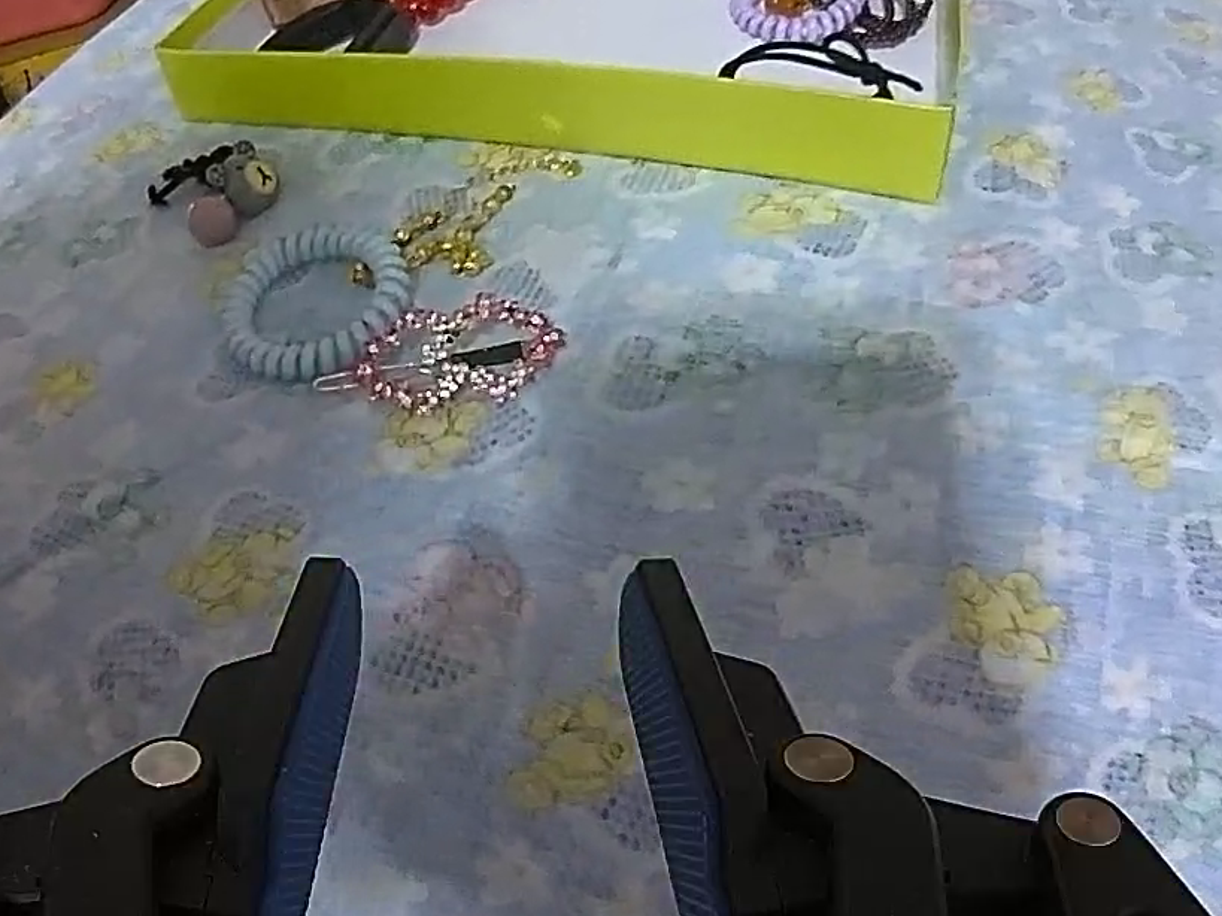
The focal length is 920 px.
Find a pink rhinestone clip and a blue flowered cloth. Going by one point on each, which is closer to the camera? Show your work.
Pink rhinestone clip: at (469, 360), depth ≈ 22.9 cm
Blue flowered cloth: at (1163, 402), depth ≈ 17.9 cm
Comparison: 17.9 < 22.9
Closer: blue flowered cloth
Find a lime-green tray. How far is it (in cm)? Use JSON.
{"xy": [551, 103], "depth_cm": 26.7}
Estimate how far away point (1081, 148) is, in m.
0.244
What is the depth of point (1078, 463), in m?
0.175
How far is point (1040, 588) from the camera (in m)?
0.159
